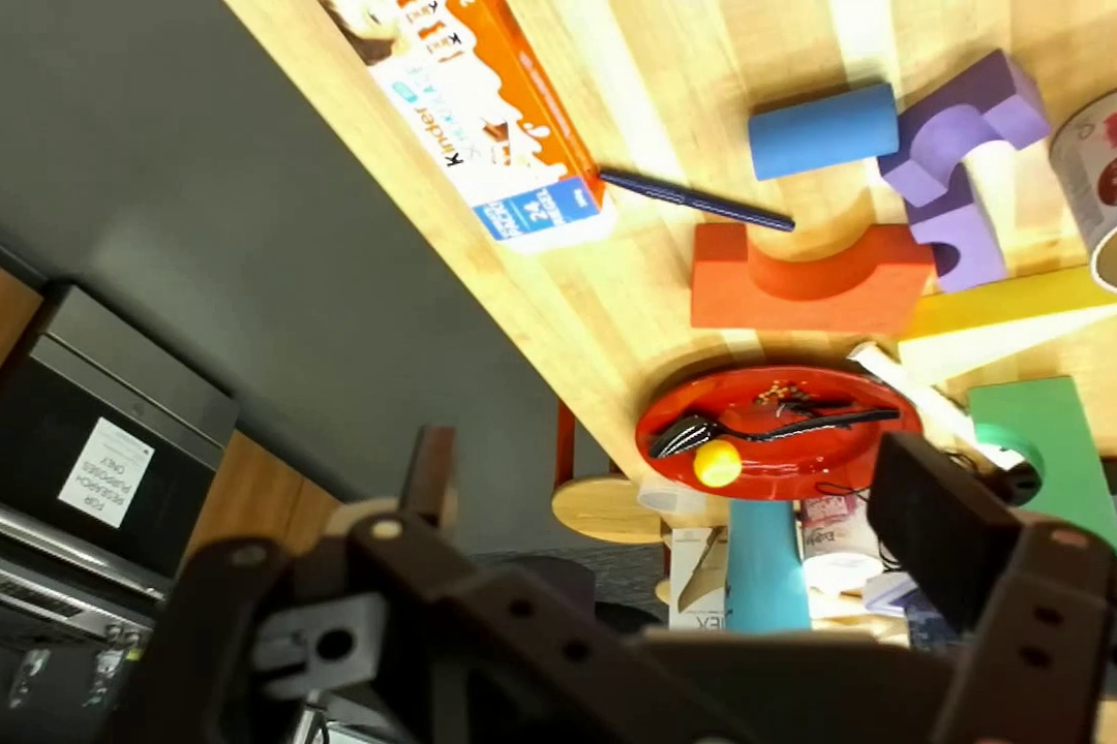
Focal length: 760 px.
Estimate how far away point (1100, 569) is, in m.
0.109
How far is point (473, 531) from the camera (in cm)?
371.8
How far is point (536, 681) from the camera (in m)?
0.079
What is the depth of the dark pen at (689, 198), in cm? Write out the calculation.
Physical size ~ 13.6 cm
Opposite edges: (599, 174), (794, 226)
Size in pixels = sqrt((794 - 599)**2 + (226 - 174)**2) = 202 px
Distance = focal length * physical size / size in pixels = 760 * 13.6 / 202 = 51.2 cm
